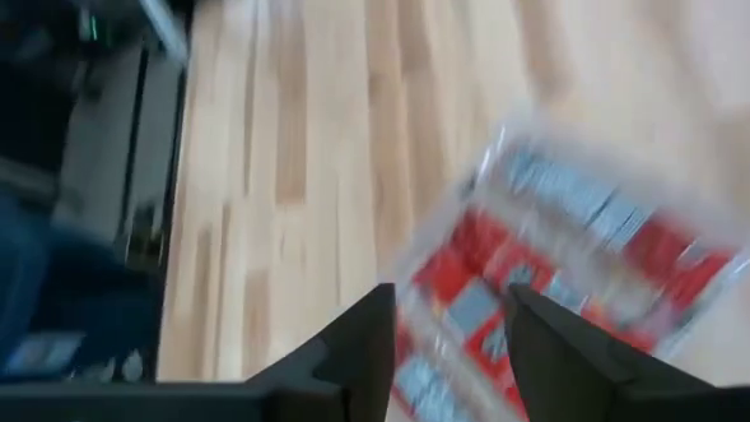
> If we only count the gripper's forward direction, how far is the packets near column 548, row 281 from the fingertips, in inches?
5.8 in
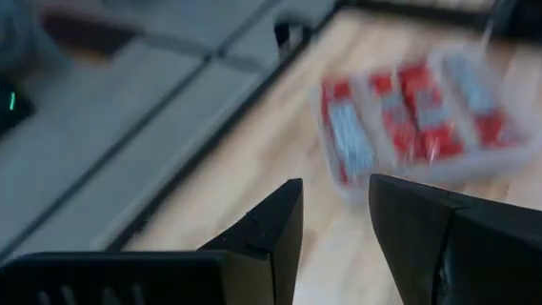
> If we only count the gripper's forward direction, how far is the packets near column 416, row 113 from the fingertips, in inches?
11.4 in
